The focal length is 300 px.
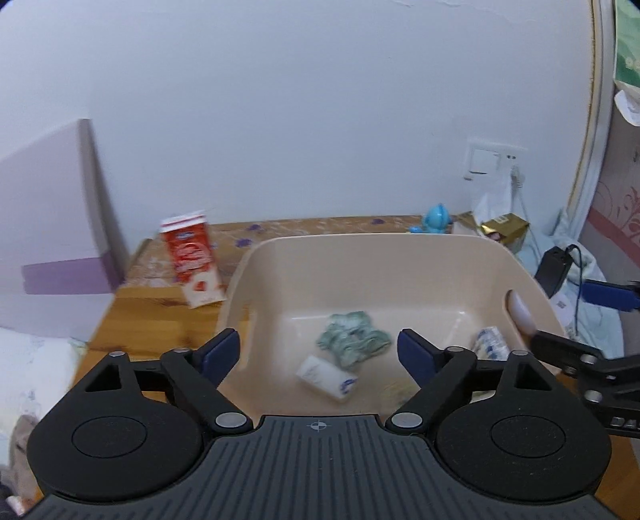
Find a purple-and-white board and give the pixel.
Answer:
[52, 224]

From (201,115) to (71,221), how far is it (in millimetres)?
356

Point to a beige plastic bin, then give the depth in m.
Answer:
(384, 256), 0.337 m

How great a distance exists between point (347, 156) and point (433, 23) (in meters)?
0.32

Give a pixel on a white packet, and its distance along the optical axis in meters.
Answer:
(326,376), 0.297 meters

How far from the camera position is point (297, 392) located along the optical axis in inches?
11.63

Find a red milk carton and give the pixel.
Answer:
(192, 258)

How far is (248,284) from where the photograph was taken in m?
0.29

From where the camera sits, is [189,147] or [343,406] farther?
[189,147]

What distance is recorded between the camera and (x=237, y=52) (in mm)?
404

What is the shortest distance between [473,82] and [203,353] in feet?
2.03

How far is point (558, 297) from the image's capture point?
346 millimetres

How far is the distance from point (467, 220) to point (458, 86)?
10.49 inches

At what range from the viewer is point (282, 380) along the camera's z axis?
0.31 meters

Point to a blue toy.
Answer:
[436, 218]

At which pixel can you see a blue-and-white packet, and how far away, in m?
(490,344), 0.278 m

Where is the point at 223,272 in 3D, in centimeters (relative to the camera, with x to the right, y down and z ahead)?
(-15.6, 1.4, 46.5)

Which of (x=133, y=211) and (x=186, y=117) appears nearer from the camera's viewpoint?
(x=186, y=117)

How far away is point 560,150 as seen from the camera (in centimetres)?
52.1

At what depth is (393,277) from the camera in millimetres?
352

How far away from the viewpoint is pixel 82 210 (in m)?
0.46

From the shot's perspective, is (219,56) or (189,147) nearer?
(219,56)

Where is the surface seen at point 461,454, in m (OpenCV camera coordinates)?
(0.029, 0.038, 0.046)
